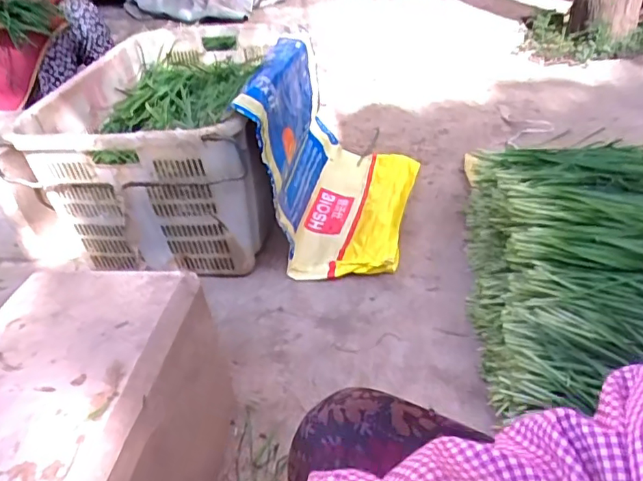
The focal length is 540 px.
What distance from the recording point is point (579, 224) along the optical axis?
829 millimetres

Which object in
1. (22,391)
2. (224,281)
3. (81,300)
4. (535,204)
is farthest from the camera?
(224,281)

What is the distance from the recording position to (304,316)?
1.070 metres

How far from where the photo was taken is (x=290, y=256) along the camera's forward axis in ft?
3.739

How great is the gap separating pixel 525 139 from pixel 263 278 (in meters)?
0.943

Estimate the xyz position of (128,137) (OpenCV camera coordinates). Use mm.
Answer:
(-324, -173, 903)

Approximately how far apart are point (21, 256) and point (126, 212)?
0.414 metres

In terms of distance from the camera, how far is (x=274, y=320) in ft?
3.498

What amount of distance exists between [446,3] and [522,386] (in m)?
1.880

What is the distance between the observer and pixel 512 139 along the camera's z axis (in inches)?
64.15

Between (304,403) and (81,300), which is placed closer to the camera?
(81,300)

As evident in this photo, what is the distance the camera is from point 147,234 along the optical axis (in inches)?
42.41

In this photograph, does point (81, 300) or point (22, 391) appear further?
point (81, 300)

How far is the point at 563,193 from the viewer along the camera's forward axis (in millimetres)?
881

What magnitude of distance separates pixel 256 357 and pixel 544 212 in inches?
21.74

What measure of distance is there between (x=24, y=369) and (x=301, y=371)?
471 millimetres

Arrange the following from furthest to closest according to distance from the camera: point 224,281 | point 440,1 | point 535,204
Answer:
point 440,1, point 224,281, point 535,204

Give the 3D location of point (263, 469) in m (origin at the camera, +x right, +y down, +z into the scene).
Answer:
(-0.088, 0.345, 0.808)

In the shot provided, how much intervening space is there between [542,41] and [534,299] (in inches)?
83.21

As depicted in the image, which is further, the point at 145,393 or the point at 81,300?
the point at 81,300

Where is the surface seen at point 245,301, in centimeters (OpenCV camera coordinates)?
(-15.8, 12.7, 111.2)

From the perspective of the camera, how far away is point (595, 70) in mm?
2238

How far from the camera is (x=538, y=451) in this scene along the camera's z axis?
0.331 m
